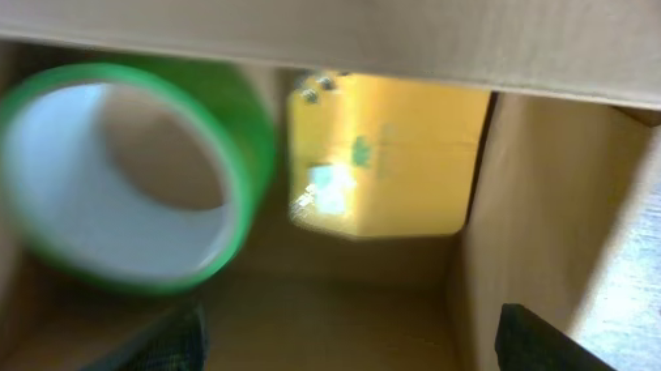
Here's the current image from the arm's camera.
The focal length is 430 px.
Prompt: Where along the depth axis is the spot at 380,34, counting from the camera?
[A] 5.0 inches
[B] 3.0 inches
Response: B

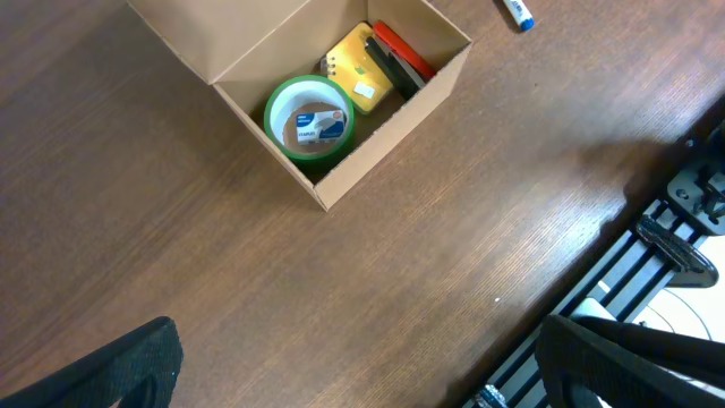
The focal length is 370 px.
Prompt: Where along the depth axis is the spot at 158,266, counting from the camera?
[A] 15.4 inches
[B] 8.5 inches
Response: A

